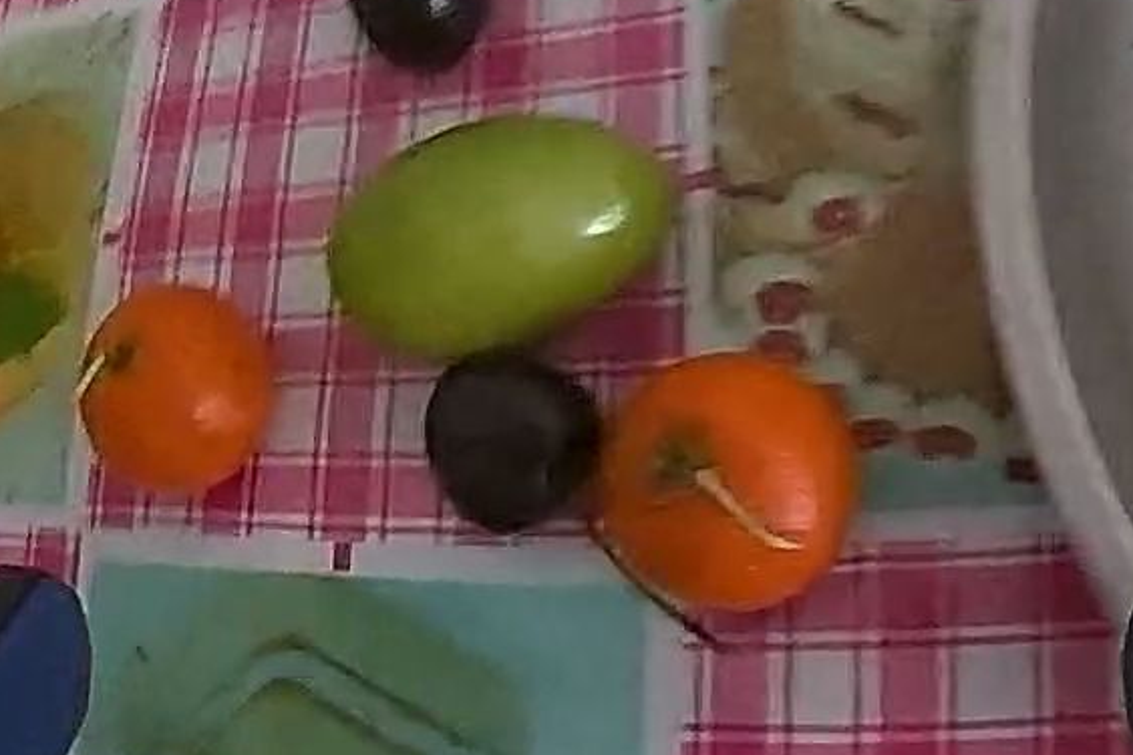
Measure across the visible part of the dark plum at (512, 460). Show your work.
True size: about 2.8 cm
Opposite edges: (512, 353), (512, 534)
Apparent size = 534 - 353 = 181 px
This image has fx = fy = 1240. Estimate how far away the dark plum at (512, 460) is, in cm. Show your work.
Depth = focal length * true size / apparent size = 1240 * 2.8 / 181 = 19.2 cm
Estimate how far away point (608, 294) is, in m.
0.211
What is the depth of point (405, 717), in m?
0.196
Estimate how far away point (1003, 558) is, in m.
0.175
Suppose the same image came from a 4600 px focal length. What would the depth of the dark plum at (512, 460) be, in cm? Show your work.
Depth = focal length * true size / apparent size = 4600 * 2.8 / 181 = 71.2 cm
